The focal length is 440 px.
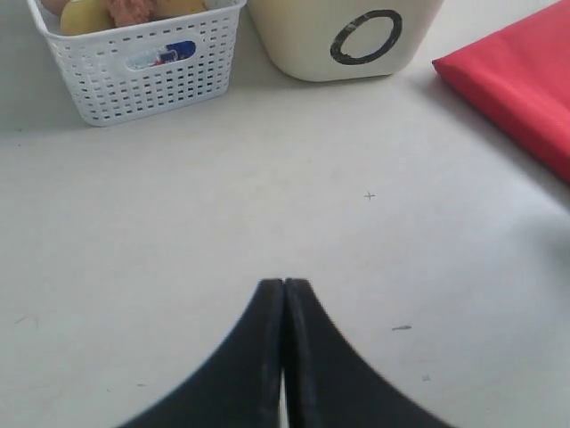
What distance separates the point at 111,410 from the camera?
0.785ft

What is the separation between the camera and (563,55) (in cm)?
45.6

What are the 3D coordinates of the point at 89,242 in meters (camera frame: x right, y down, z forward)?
(-0.128, 0.032, 0.293)

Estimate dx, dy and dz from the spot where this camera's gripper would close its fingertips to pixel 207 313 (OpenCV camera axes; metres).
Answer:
(-0.049, 0.043, 0.157)

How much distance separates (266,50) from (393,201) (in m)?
0.195

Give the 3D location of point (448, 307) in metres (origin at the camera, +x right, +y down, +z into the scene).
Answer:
(0.113, 0.077, 0.302)

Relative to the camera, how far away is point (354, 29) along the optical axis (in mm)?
364

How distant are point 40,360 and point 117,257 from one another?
71 mm

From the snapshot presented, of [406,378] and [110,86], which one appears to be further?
[110,86]

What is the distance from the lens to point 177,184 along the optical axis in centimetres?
32.9

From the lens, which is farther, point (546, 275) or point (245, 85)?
point (245, 85)

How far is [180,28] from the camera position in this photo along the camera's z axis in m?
0.311

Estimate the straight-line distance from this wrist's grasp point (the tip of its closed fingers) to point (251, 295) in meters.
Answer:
0.172

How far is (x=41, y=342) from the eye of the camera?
253 millimetres

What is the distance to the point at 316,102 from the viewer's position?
15.80 inches

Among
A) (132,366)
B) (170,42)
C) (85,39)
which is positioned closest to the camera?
(132,366)

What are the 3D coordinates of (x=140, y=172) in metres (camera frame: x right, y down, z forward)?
(-0.107, -0.016, 0.330)

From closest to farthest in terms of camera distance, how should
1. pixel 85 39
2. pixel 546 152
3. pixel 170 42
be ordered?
pixel 85 39 → pixel 170 42 → pixel 546 152

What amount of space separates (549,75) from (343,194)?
0.258m

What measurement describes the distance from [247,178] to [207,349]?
0.431 feet

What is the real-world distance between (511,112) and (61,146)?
0.379 meters

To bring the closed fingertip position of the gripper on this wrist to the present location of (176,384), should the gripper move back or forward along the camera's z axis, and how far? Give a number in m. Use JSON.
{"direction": "forward", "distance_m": 0.131}

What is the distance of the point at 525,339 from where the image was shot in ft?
0.971

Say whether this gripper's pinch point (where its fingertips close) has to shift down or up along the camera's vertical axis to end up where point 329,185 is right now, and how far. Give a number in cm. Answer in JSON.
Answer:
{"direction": "up", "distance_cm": 3.9}

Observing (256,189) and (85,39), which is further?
(256,189)

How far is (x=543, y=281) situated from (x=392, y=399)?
0.313 metres

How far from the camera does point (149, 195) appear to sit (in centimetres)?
31.9
